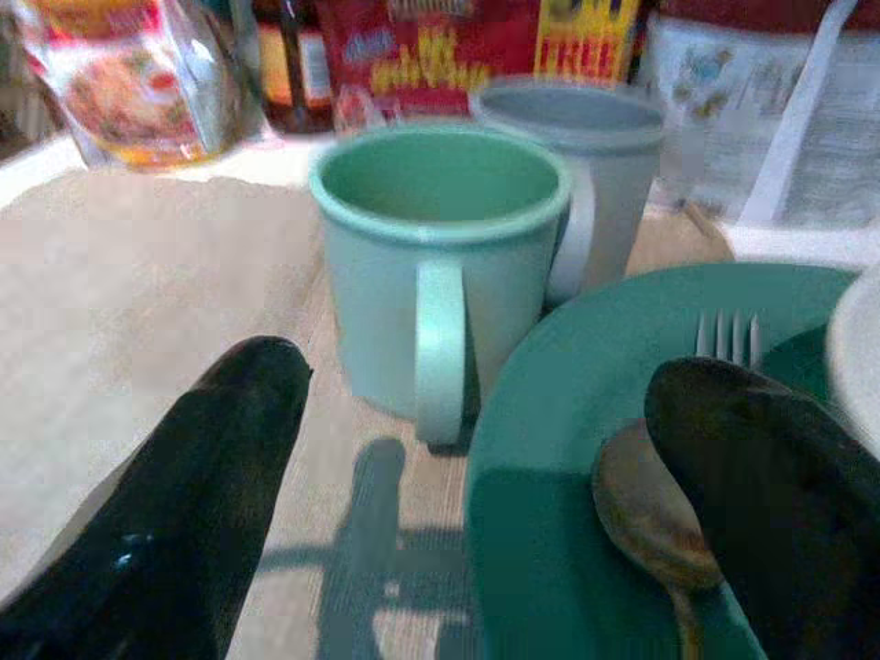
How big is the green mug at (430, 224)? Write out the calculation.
Real size ~ 10.4 cm
Endpoints: (382, 407), (457, 124)
Apparent size = sqrt((457 - 382)**2 + (407 - 124)**2) = 293 px
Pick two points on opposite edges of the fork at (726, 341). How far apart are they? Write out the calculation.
Real size ~ 2.2 cm
Endpoints: (696, 341), (759, 341)
Apparent size = 759 - 696 = 63 px
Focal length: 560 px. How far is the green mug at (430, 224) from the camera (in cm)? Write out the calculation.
Distance from the camera = focal length * real size / apparent size = 560 * 10.4 / 293 = 19.9 cm
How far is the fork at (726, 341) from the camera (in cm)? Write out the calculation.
Distance from the camera = focal length * real size / apparent size = 560 * 2.2 / 63 = 19.6 cm
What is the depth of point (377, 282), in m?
0.161
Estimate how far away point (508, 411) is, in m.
0.164
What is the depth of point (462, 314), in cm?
14.7
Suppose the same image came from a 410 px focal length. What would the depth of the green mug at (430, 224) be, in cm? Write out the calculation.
Distance from the camera = focal length * real size / apparent size = 410 * 10.4 / 293 = 14.6 cm
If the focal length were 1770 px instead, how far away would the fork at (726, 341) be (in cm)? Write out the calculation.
Distance from the camera = focal length * real size / apparent size = 1770 * 2.2 / 63 = 61.8 cm
